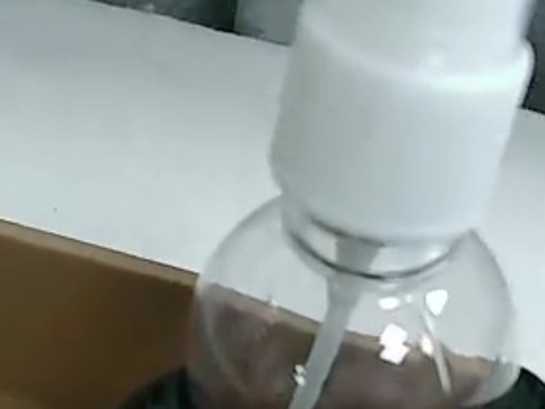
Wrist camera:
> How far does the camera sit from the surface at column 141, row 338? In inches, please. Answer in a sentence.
Seen from the camera, the surface at column 141, row 338 lies at a depth of 7.4 in.
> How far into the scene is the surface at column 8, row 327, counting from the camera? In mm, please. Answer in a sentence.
Seen from the camera, the surface at column 8, row 327 lies at a depth of 197 mm.
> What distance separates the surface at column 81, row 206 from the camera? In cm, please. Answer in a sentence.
Along the camera's viewing axis, the surface at column 81, row 206 is 27.3 cm out.
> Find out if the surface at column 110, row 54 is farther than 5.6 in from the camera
Yep
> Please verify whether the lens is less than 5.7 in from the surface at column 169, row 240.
Nope
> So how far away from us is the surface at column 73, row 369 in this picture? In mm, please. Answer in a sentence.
The surface at column 73, row 369 has a depth from the camera of 201 mm.
